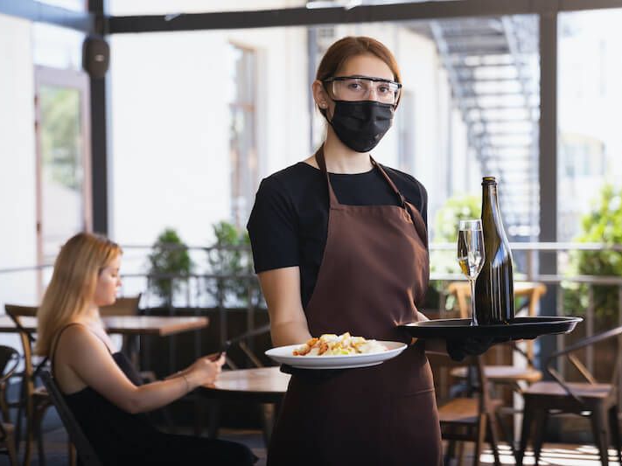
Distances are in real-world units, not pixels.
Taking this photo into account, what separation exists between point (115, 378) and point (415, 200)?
1303 millimetres

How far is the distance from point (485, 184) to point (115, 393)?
1467mm

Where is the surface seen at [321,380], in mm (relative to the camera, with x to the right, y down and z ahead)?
(18, 253, 1782)

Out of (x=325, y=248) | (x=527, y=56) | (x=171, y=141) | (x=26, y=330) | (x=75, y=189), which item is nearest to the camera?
(x=325, y=248)

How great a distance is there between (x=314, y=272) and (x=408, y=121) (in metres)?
13.5

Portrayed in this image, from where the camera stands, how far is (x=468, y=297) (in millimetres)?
5924

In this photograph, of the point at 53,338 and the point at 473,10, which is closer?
the point at 53,338

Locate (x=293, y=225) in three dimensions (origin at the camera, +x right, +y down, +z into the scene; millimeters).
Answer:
(-32, -14, 1897)

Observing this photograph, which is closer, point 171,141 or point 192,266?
point 192,266

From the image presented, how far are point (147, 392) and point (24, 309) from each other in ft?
7.11

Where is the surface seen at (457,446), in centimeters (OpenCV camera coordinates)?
(77, 113, 549)

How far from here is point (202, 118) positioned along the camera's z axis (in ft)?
36.6

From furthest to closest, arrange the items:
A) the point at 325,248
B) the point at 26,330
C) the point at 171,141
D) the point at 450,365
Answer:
the point at 171,141 > the point at 26,330 > the point at 450,365 > the point at 325,248

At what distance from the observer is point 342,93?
195cm

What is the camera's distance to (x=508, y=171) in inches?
481

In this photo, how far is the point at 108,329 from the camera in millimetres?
4967

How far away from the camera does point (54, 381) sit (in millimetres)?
3031

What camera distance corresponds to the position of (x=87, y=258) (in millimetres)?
3302

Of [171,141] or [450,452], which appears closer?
[450,452]

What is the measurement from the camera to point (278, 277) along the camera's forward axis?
6.11 feet

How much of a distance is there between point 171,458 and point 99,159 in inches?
158

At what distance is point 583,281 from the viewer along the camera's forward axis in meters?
5.77

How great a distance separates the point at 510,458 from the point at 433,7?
8.25 feet
